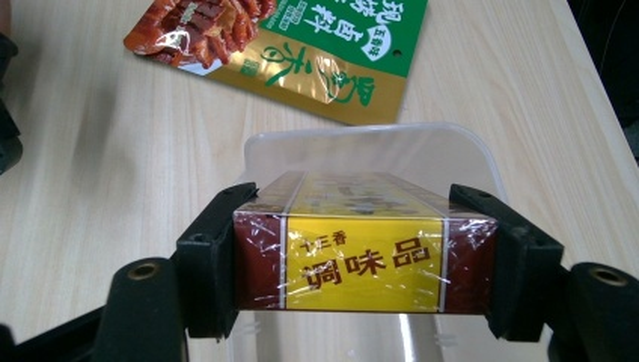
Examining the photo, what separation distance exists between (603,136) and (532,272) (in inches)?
12.82

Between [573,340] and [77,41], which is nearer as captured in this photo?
[573,340]

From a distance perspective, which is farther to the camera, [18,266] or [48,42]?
[48,42]

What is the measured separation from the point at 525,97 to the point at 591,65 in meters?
0.092

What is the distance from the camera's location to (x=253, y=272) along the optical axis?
70 millimetres

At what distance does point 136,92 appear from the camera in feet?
0.846

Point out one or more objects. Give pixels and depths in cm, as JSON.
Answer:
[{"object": "yellow-and-maroon box", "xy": [362, 252], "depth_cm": 6.8}]

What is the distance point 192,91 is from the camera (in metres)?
0.264

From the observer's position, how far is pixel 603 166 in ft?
0.943

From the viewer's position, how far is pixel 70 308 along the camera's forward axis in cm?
20.6

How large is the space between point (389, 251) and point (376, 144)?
118mm

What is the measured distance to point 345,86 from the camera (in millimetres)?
276

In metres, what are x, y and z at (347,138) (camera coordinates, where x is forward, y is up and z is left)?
(0.171, 0.022, -0.015)

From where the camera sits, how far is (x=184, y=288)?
66 millimetres

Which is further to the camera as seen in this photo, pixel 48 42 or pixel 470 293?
pixel 48 42

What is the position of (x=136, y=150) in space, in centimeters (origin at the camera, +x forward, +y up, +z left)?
(24.3, 2.3, 13.6)

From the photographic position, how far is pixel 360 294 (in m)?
0.070

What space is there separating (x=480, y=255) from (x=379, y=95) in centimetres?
22.4
